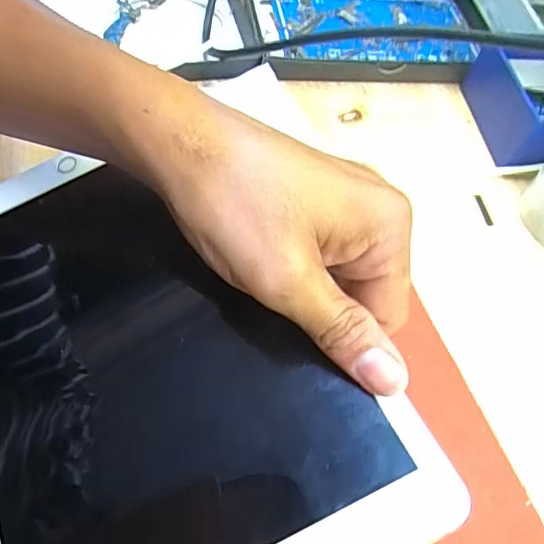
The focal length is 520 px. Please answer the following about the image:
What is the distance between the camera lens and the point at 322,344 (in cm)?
19.0

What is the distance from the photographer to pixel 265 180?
0.580 feet

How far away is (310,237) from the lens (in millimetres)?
175

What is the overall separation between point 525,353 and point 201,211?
19.6cm

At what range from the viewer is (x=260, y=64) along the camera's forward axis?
13.54 inches

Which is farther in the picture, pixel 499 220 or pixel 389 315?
pixel 499 220

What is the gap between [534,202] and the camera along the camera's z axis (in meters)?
0.317

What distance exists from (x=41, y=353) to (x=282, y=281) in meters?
0.338

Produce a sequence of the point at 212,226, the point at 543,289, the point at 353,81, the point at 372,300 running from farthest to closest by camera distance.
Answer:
1. the point at 353,81
2. the point at 543,289
3. the point at 372,300
4. the point at 212,226

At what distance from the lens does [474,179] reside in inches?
13.25

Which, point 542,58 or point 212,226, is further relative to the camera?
point 542,58

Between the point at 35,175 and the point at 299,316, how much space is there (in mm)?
175

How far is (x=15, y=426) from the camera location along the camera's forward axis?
39.3cm

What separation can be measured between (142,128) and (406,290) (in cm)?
11.3

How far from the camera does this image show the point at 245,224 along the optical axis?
0.568 ft

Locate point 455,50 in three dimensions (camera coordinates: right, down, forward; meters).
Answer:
(0.129, -0.157, 0.387)

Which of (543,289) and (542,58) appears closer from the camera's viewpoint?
(543,289)

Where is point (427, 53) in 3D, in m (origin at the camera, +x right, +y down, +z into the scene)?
(0.111, -0.157, 0.388)

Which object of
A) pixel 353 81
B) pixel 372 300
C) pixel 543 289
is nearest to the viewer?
pixel 372 300

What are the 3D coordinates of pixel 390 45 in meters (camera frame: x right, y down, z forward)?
(0.081, -0.157, 0.375)

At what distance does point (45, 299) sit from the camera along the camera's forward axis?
42.9cm

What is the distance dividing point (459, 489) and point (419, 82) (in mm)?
287

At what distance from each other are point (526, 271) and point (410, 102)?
0.451 feet
